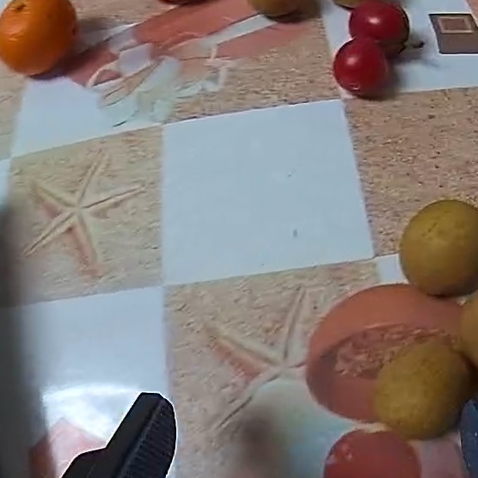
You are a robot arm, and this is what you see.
Query: Does a rightward nudge carry the red cherry tomato at pixel <362, 62> away from the centre or toward the centre of the image?
Result: away from the centre
Query: If the camera pans steadily, which direction, right or left, keeps the yellow-green fruit at pixel <424, 388> in view the longest?
Result: right
